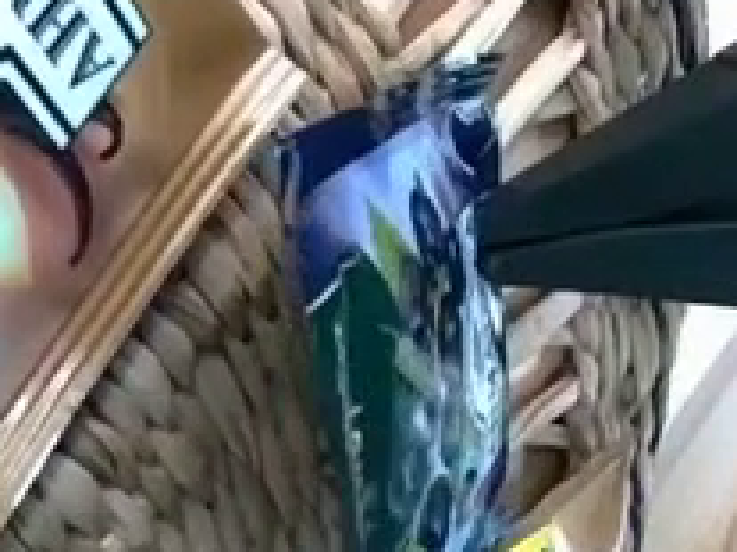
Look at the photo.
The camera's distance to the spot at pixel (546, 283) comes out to 14.0cm.
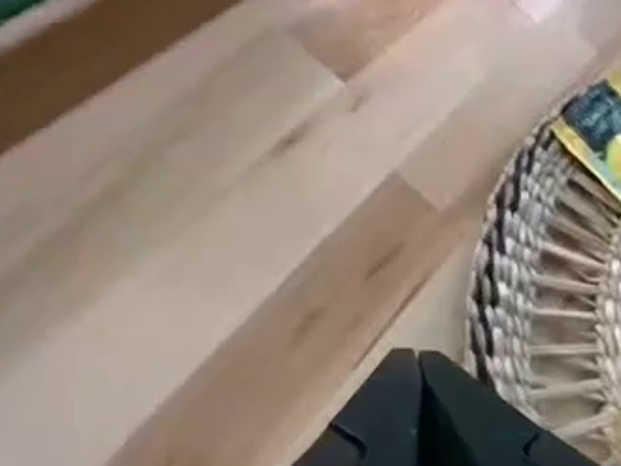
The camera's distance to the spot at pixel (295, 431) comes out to 21.9cm.
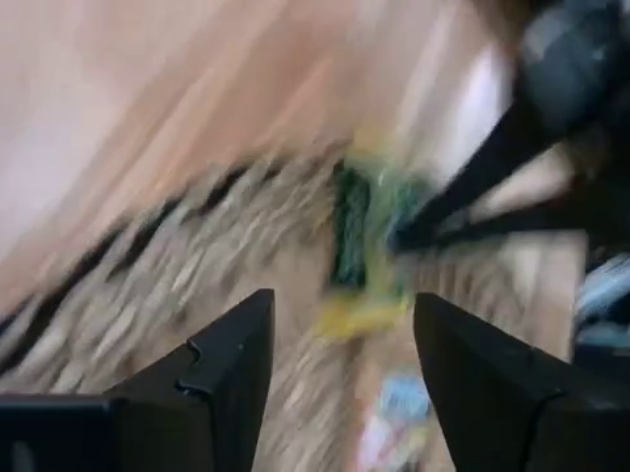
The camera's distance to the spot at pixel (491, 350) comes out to 7.3cm.
